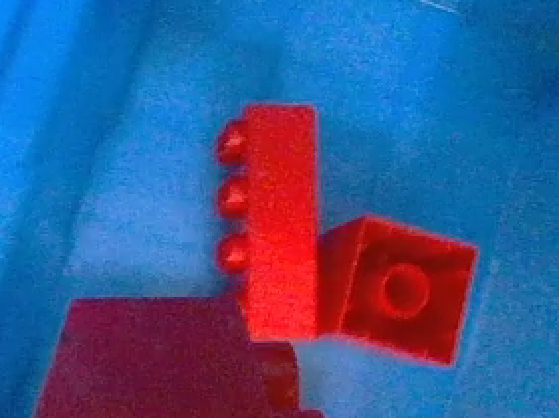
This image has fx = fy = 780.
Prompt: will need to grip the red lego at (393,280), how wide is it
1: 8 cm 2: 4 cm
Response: 2

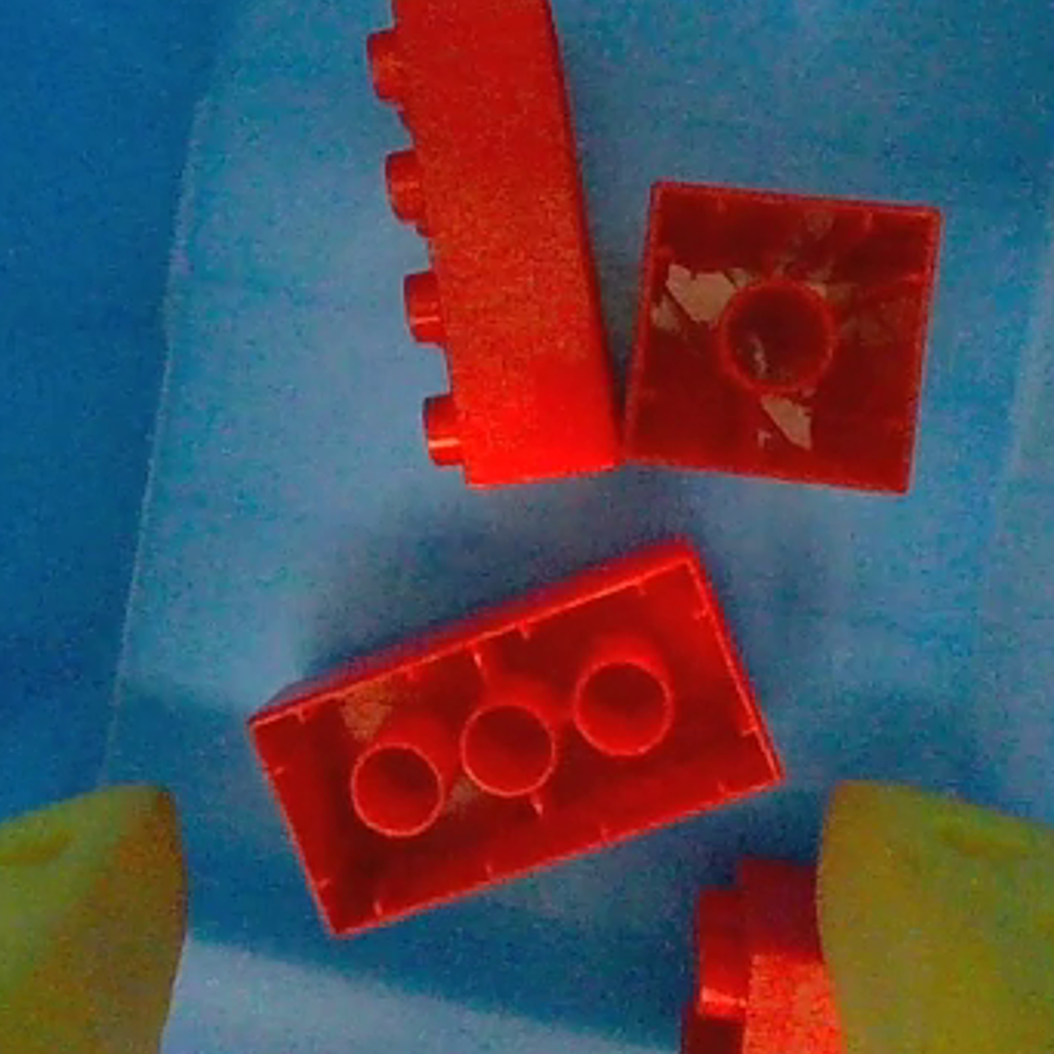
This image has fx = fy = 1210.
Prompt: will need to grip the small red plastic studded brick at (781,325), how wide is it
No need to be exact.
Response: 3 cm

